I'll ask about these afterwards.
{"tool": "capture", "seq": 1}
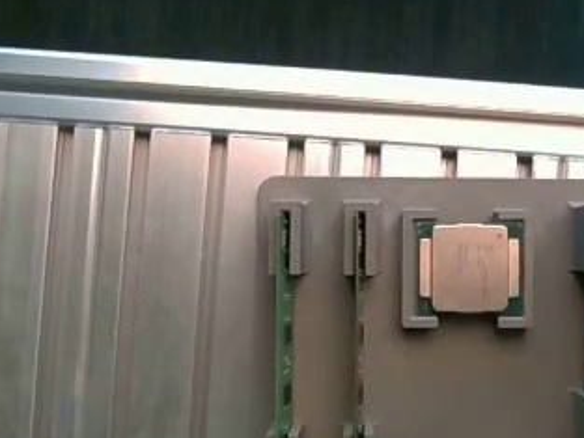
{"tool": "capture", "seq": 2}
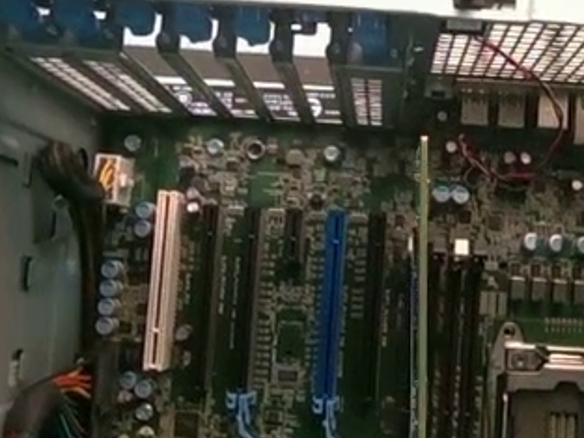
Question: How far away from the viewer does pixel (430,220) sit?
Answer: 35.9 cm

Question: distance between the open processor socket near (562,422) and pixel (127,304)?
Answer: 22.0 cm

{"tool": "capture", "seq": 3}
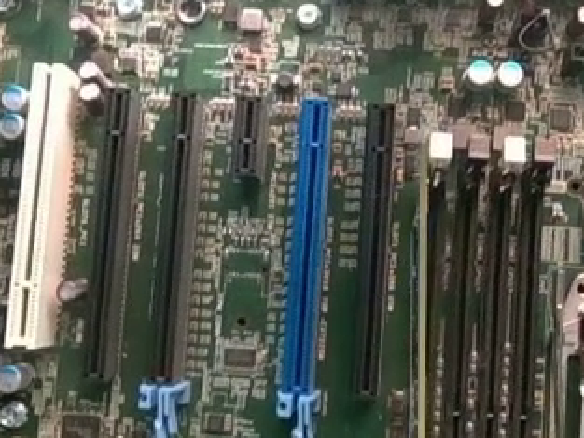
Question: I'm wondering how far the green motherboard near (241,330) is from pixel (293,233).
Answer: 3.5 cm

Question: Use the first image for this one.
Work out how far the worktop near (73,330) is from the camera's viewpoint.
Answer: 39.1 cm

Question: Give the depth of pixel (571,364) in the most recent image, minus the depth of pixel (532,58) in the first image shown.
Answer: -100.8 cm

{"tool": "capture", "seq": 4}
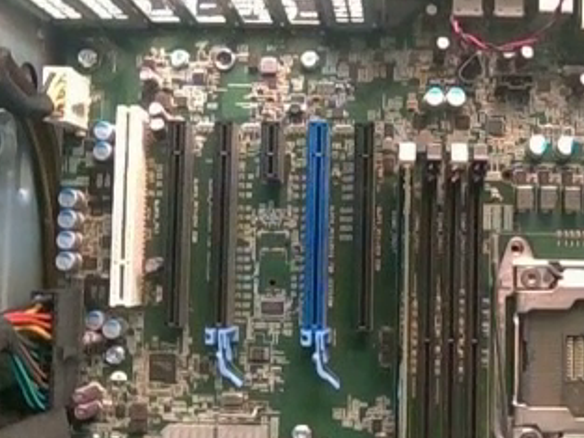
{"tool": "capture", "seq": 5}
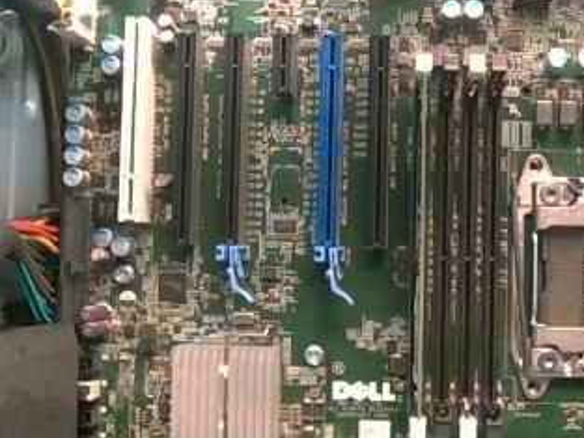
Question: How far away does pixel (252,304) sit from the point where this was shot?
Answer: 32.0 cm

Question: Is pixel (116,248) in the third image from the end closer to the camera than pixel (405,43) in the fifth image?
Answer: Yes

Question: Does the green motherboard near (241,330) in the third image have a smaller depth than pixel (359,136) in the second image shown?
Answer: Yes

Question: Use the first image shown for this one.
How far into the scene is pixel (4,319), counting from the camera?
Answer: 39.4 cm

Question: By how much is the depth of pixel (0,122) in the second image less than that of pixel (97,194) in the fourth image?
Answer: 4.8 cm

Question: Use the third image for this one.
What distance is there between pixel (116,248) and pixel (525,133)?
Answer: 13.3 cm

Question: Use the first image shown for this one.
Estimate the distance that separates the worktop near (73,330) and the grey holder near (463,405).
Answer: 20.2 cm

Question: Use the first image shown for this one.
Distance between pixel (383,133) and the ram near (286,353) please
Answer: 12.3 cm

